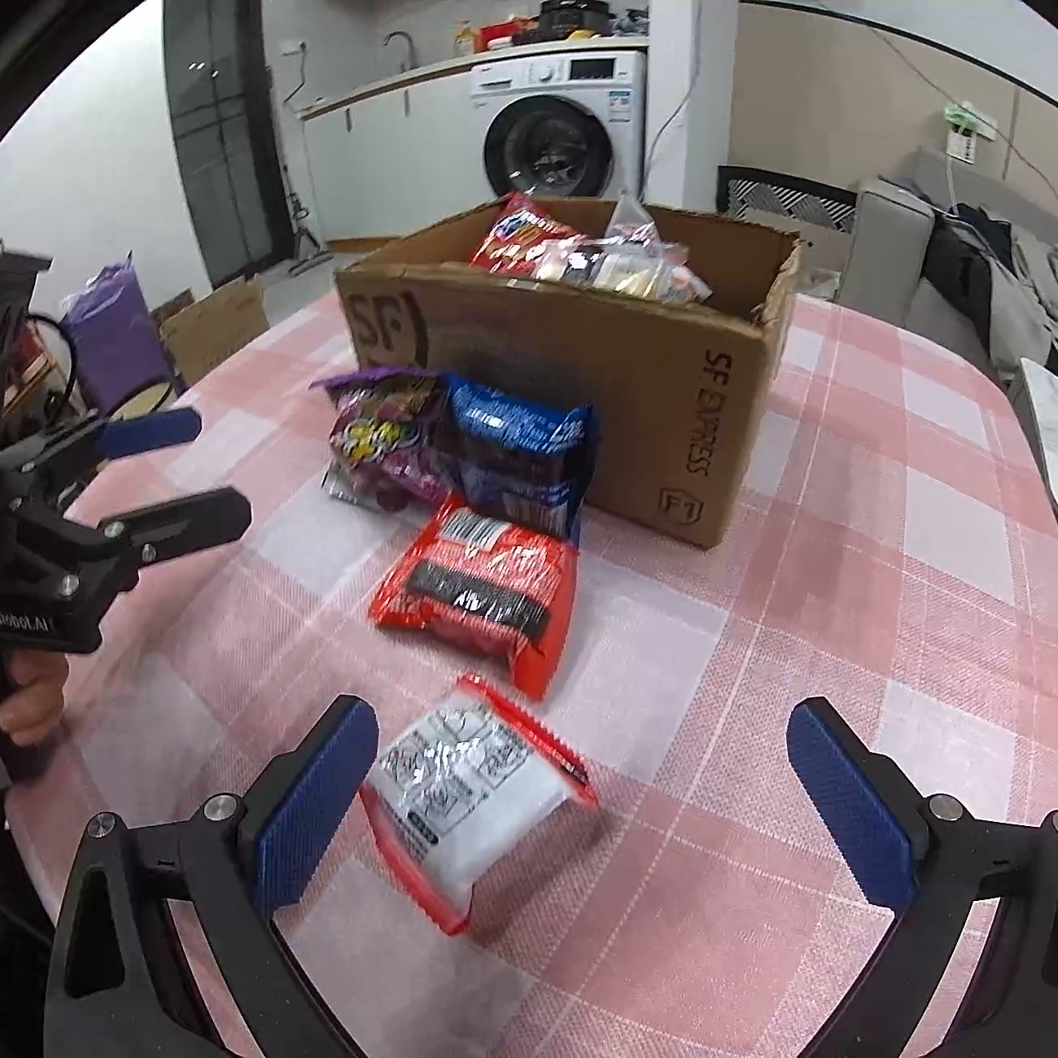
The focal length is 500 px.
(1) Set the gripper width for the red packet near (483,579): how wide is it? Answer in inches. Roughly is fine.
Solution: 2
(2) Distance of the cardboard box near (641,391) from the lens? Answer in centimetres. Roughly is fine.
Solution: 18
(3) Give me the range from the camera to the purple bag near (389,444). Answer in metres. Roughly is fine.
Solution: 0.21
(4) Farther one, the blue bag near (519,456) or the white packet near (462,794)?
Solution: blue bag
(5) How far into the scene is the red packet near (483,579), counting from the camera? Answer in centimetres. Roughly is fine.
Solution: 19
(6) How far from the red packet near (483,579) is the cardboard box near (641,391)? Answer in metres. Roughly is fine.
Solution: 0.09
